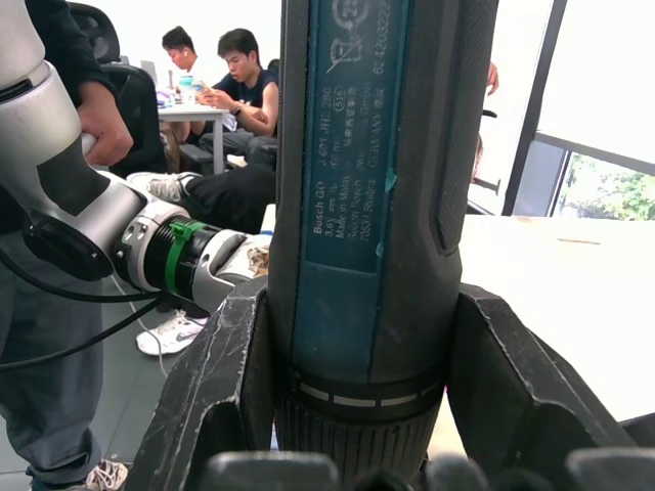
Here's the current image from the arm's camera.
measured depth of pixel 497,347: 6.6 centimeters
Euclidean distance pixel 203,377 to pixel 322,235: 2.9 centimeters
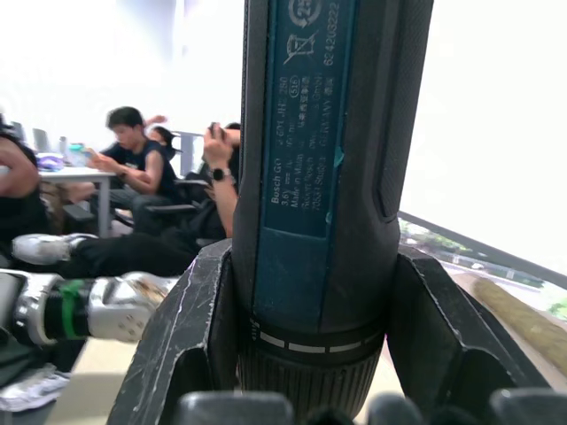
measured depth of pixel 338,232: 6.5 centimeters
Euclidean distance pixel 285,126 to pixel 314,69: 1.1 centimeters
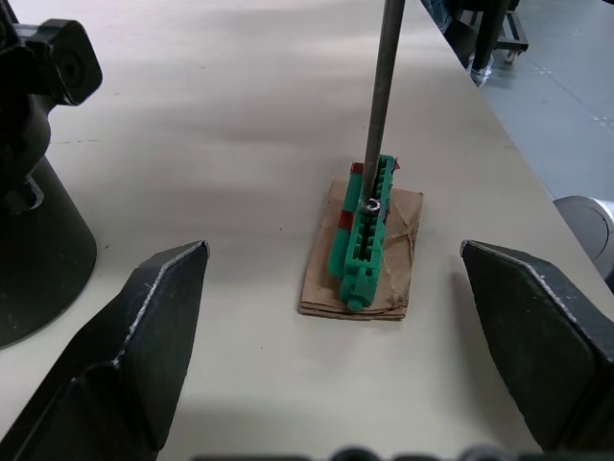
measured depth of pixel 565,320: 6.2 centimeters
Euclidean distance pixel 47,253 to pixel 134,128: 7.8 centimeters
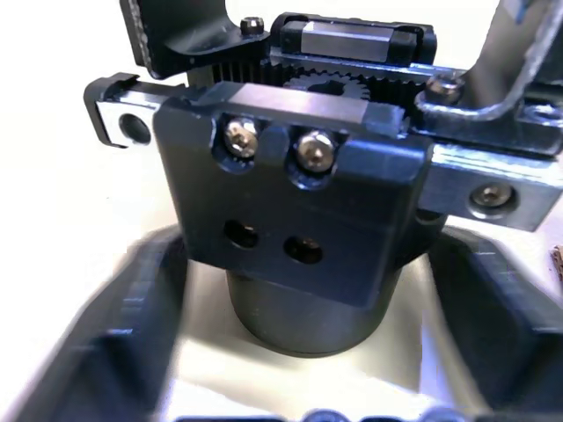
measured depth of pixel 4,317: 9.3 centimeters
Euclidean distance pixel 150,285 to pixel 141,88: 3.8 centimeters
